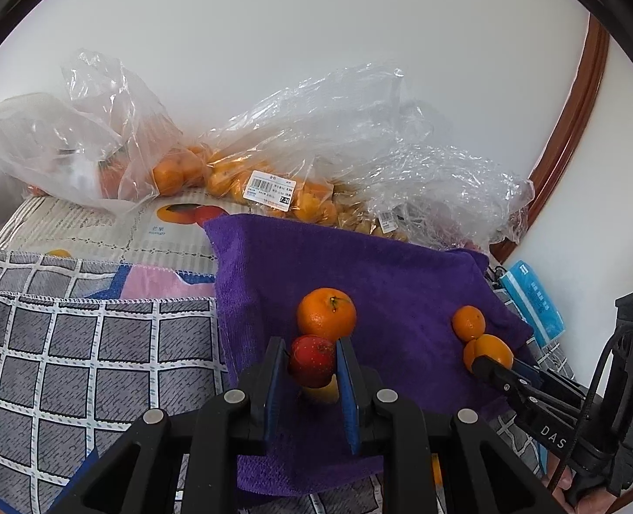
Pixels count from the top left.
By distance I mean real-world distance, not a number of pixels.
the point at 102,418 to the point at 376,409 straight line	0.143 meters
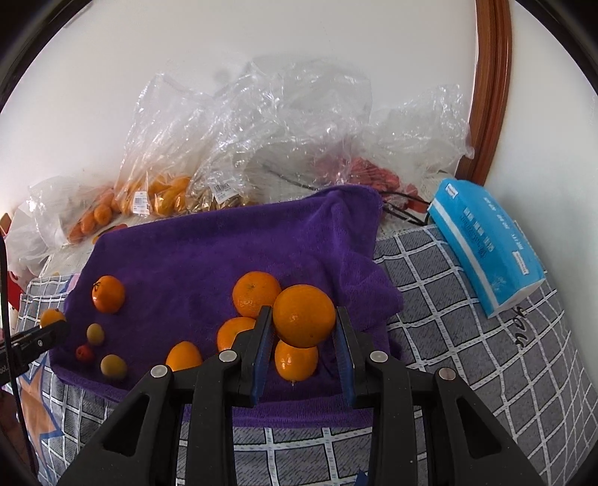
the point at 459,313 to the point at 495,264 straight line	0.058 meters
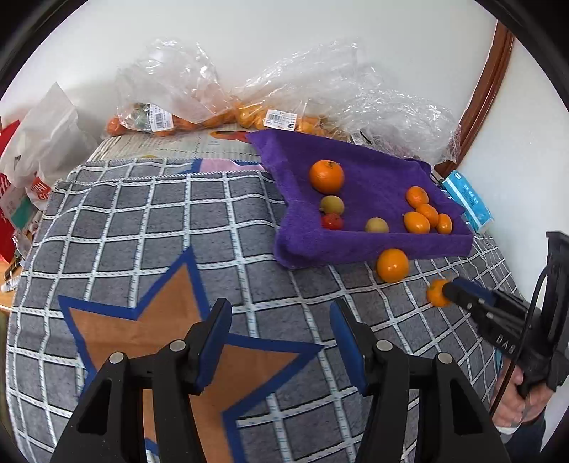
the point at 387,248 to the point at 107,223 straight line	0.272 meters
